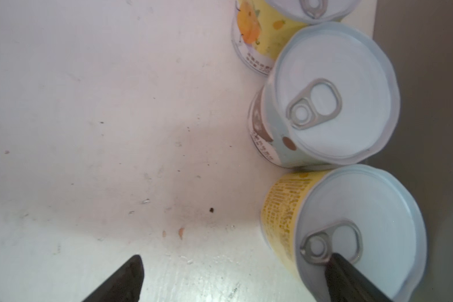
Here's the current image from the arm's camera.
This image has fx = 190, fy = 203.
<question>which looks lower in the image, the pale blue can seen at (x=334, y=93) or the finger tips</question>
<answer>The finger tips.</answer>
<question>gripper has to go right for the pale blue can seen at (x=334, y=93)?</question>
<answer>Yes.</answer>
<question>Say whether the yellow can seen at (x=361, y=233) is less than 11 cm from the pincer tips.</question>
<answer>Yes.</answer>
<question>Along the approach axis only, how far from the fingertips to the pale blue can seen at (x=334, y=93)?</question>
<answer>4.8 cm.</answer>
